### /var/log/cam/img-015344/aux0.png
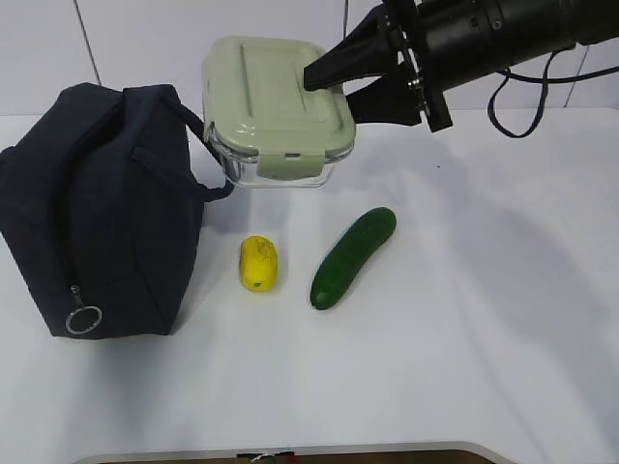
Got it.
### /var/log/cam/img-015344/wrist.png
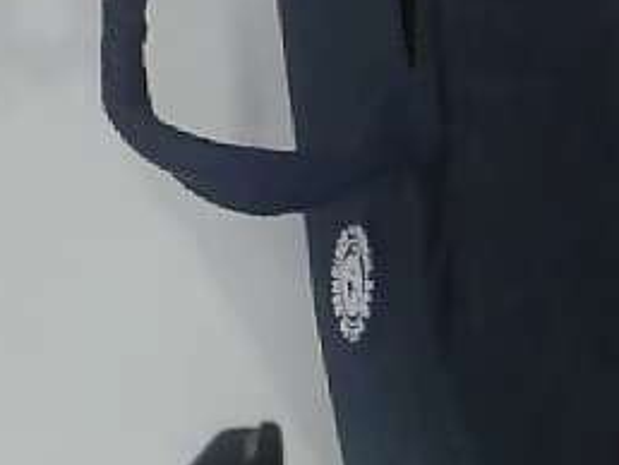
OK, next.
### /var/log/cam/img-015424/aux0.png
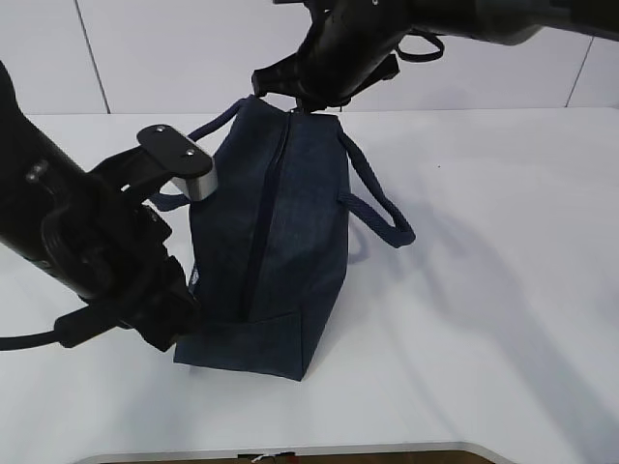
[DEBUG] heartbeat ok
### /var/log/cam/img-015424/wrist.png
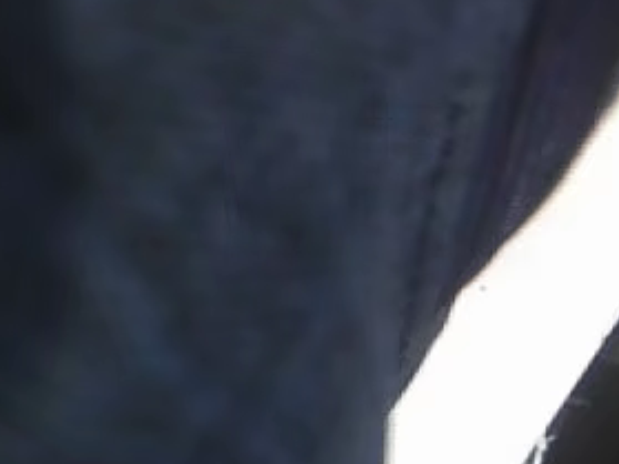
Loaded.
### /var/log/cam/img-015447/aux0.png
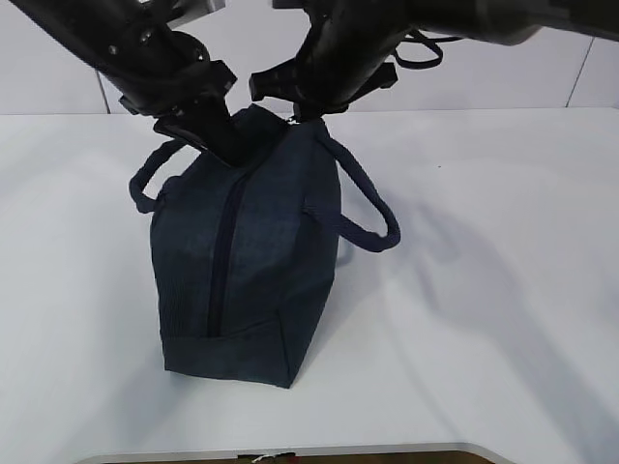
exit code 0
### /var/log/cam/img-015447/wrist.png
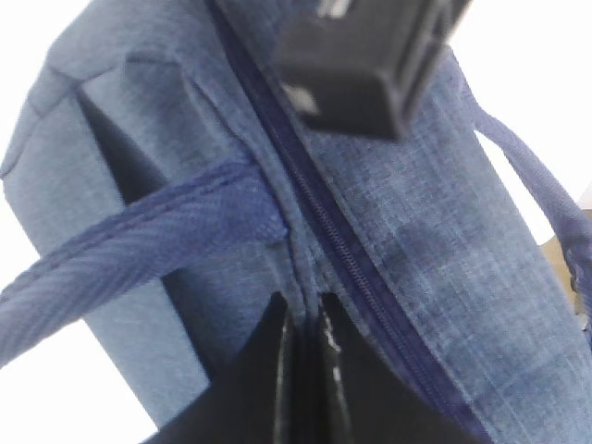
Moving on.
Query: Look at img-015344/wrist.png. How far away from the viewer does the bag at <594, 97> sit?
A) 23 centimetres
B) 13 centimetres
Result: A
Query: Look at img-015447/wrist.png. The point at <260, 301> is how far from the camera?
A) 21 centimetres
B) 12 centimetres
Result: B
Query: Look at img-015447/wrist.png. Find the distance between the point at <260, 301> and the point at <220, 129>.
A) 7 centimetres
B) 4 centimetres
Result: B
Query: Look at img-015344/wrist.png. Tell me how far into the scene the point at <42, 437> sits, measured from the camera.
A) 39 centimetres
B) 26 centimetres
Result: A
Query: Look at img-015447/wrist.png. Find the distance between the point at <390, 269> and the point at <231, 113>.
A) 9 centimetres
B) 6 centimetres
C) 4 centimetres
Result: B
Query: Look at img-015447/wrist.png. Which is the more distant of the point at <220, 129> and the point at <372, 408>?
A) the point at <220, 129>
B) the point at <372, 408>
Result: A
